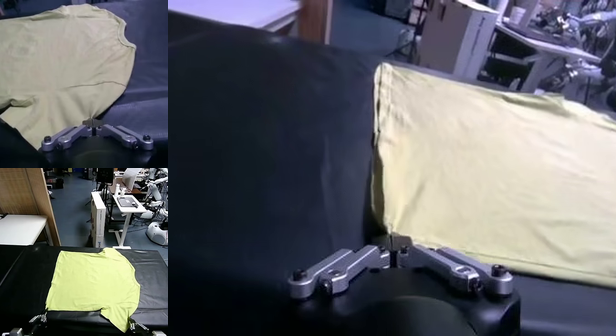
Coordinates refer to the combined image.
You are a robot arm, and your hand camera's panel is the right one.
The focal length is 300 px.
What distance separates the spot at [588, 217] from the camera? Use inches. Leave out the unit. 13.1
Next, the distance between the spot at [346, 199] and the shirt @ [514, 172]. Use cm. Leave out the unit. 22.1
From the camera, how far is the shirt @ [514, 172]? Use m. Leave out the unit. 0.377
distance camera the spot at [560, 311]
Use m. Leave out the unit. 0.225
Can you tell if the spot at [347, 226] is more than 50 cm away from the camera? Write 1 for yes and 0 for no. 0
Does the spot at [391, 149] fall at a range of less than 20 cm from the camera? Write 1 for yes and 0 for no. 0
